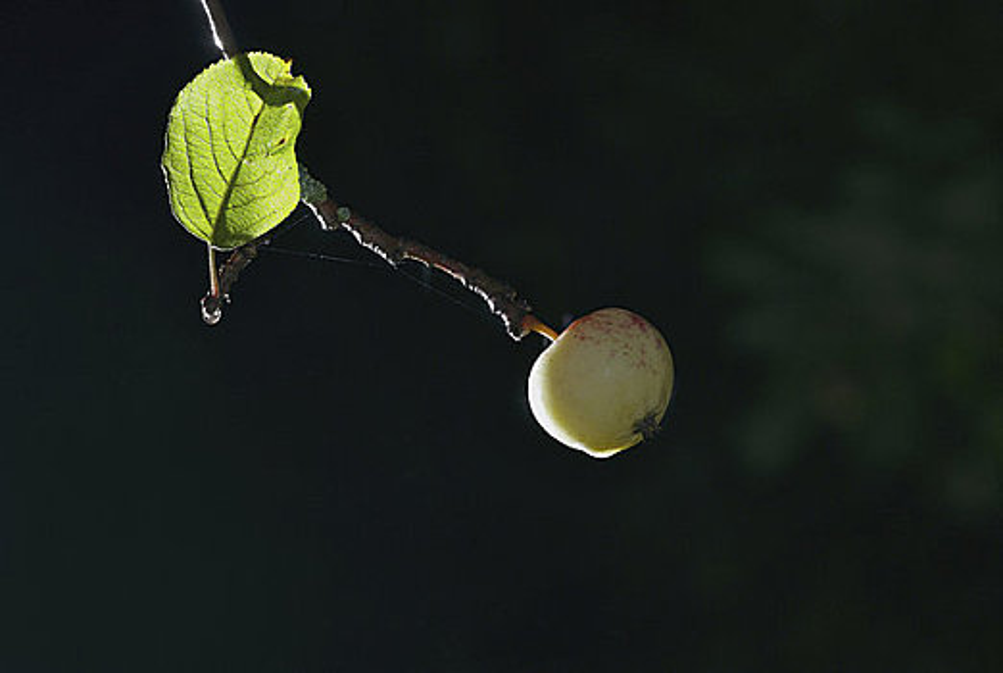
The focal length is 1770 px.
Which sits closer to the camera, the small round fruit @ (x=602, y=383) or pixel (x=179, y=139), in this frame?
pixel (x=179, y=139)
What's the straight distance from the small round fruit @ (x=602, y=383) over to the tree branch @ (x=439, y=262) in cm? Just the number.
6.6
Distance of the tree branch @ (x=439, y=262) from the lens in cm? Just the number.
42.9
